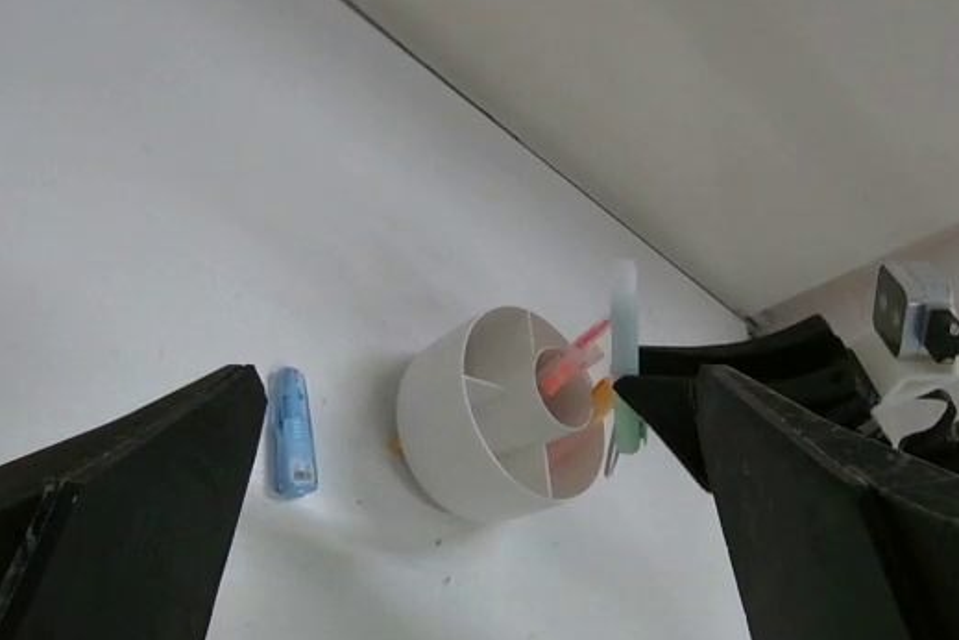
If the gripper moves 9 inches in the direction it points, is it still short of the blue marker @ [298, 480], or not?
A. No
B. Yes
A
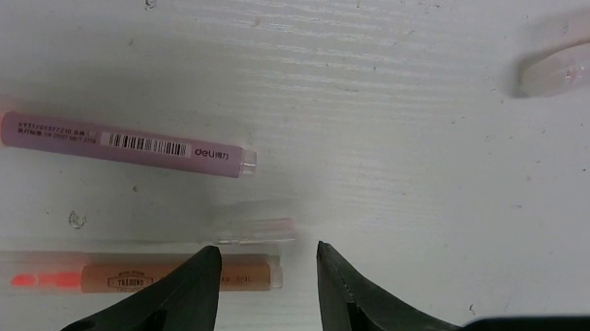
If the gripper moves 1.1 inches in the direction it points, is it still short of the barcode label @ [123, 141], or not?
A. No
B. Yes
A
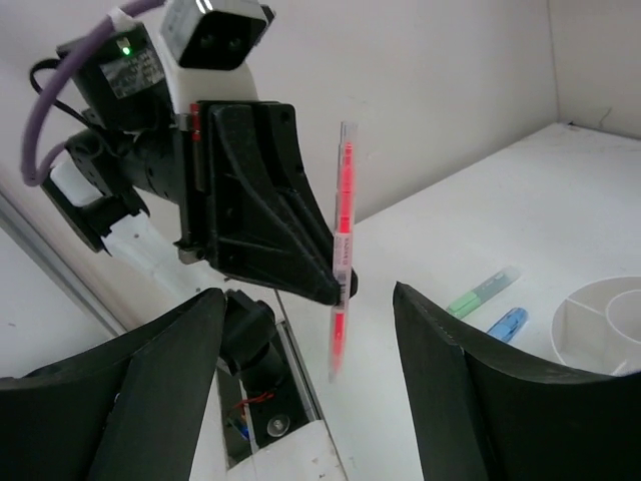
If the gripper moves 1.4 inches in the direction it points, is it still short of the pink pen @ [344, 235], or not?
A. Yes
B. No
A
